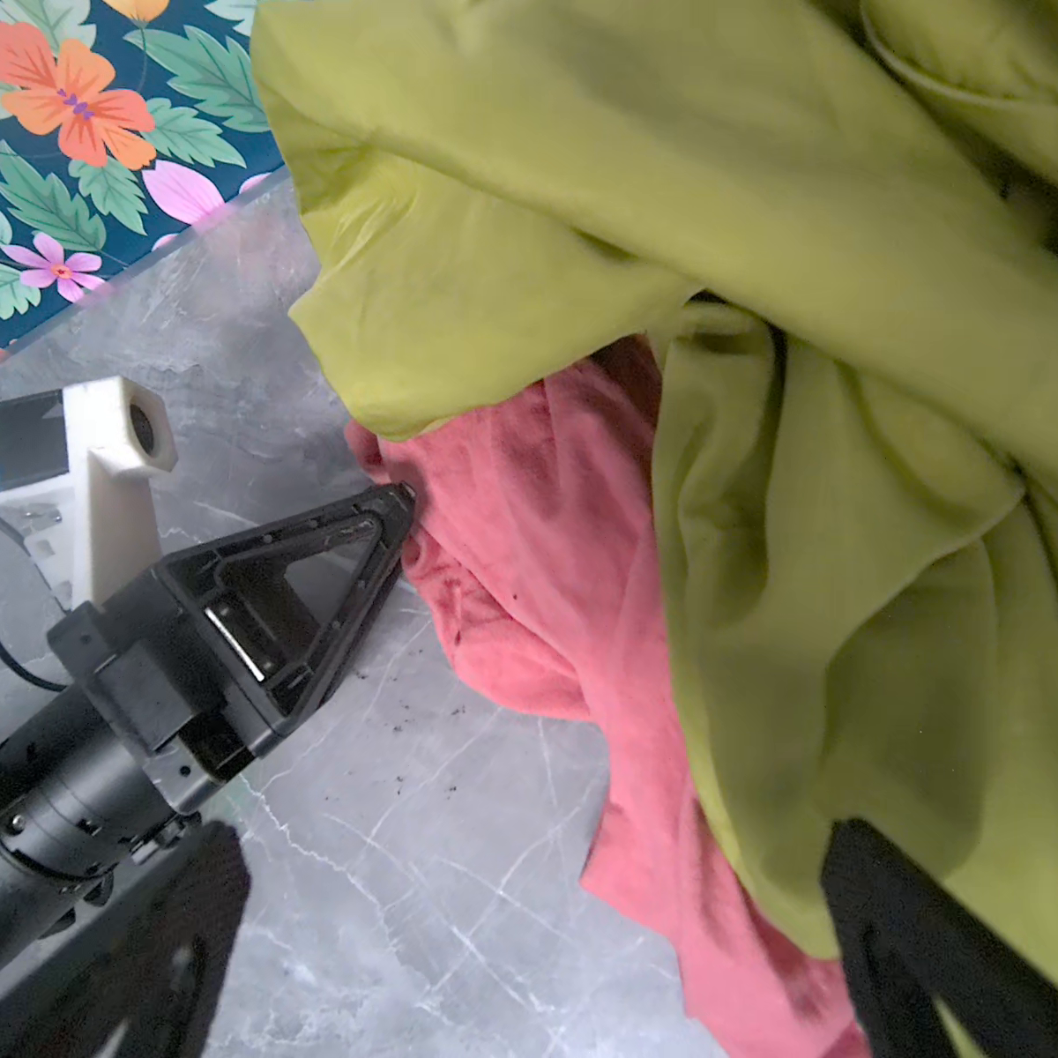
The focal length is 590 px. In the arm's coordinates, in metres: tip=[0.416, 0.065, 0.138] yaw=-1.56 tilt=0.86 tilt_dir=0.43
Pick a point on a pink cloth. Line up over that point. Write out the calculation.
Pink cloth: at (530, 556)
Spot straight below the gripper: (651, 788)
Gap right in the picture ≈ -0.031 m
Gap up in the picture ≈ 0.063 m
Picture right, in the arm's axes = (cos(yaw), sin(yaw)) = (cos(-1.56), sin(-1.56)) = (0.011, -1.000)
Picture up, in the arm's axes = (-sin(yaw), cos(yaw)) = (1.000, 0.011)
Move = gap right * picture right + gap up * picture up = -0.031 * (0.011, -1.000) + 0.063 * (1.000, 0.011) = (0.063, 0.032) m
Target = tip + move = (0.416, 0.065) + (0.063, 0.032) = (0.479, 0.097) m
Length of the move = sqrt(0.063^2 + 0.032^2) = 0.071 m
Already lined up (within 0.02 m)? 0.071 >= 0.02, so no
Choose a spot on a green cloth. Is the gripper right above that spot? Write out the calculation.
Green cloth: at (1000, 504)
Spot straight below the gripper: (651, 788)
Gap right in the picture ≈ 0.082 m
Gap up in the picture ≈ 0.055 m
Picture right, in the arm's axes = (cos(yaw), sin(yaw)) = (cos(-1.56), sin(-1.56)) = (0.011, -1.000)
Picture up, in the arm's axes = (-sin(yaw), cos(yaw)) = (1.000, 0.011)
Move = gap right * picture right + gap up * picture up = 0.082 * (0.011, -1.000) + 0.055 * (1.000, 0.011) = (0.056, -0.081) m
Target = tip + move = (0.416, 0.065) + (0.056, -0.081) = (0.472, -0.016) m
Length of the move = sqrt(0.056^2 + (-0.081)^2) = 0.098 m
Lined up (within 0.02 m)? 0.098 >= 0.02, so no
